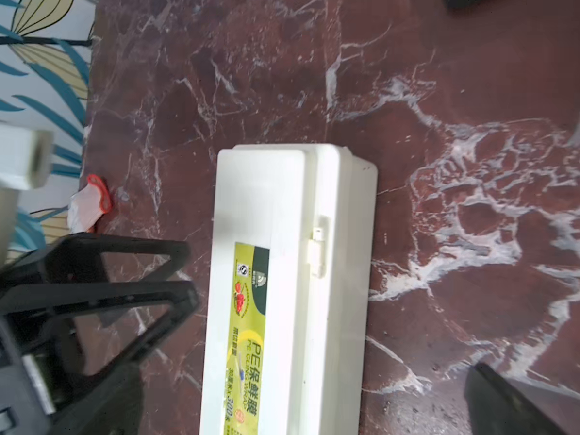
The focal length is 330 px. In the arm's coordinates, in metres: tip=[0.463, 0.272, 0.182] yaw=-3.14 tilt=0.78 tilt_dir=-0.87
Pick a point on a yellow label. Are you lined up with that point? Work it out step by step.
Yellow label: pixel (249, 272)
Spot straight below the gripper: (428, 291)
Offset right in the picture ≈ -0.092 m
Offset up in the picture ≈ 0.015 m
Picture right, in the arm's axes = (cos(yaw), sin(yaw)) = (cos(-3.14), sin(-3.14)) = (-1.000, -0.002)
Picture up, in the arm's axes = (-sin(yaw), cos(yaw)) = (0.002, -1.000)
Move = offset right × picture right + offset up × picture up = -0.092 × (-1.000, -0.002) + 0.015 × (0.002, -1.000) = (0.092, -0.015) m
Goal = tip + move = (0.463, 0.272) + (0.092, -0.015) = (0.555, 0.257) m
Length of the move = √(0.092² + (-0.015)²) = 0.093 m
Lined up (within 0.02 m)? 0.093 ≥ 0.02, so no
